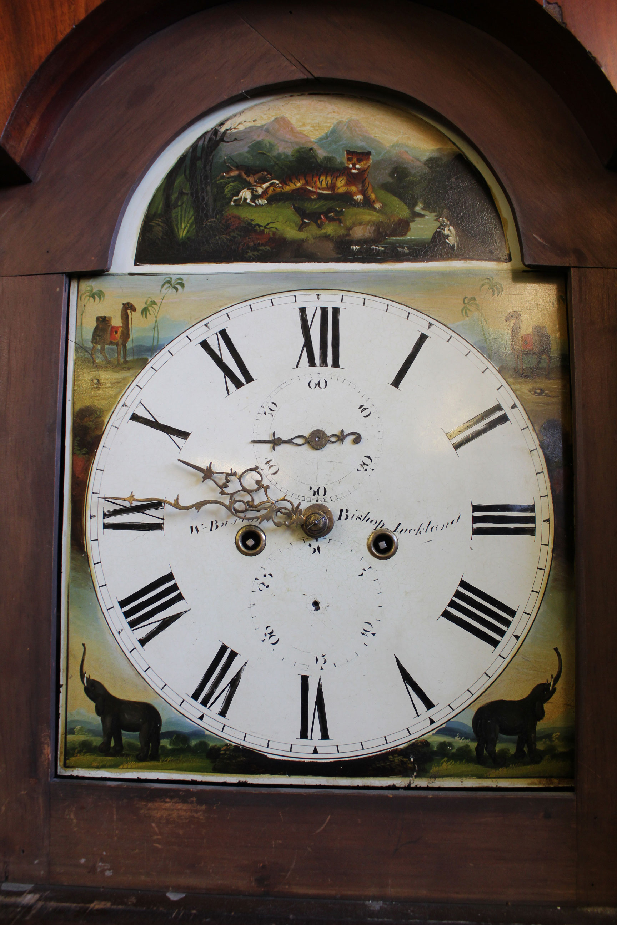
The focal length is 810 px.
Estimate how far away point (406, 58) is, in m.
0.55
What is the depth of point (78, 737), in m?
0.54
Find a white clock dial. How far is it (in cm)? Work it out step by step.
Location: (323, 594)
Edge pixels: (293, 757), (349, 294)
Apparent size = √((349 − 293)² + (757 − 294)²) = 466 px
Real size ≈ 31.1 cm
Distance from the camera = focal length × real size ÷ apparent size = 810 × 31.1 ÷ 466 = 54.1 cm
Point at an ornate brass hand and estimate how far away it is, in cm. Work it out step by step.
Location: (237, 499)
Edge pixels: (109, 499), (304, 511)
Apparent size = √((304 − 109)² + (511 − 499)²) = 195 px
Real size ≈ 12.9 cm
Distance from the camera = focal length × real size ÷ apparent size = 810 × 12.9 ÷ 195 = 53.6 cm
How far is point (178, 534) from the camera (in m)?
0.55
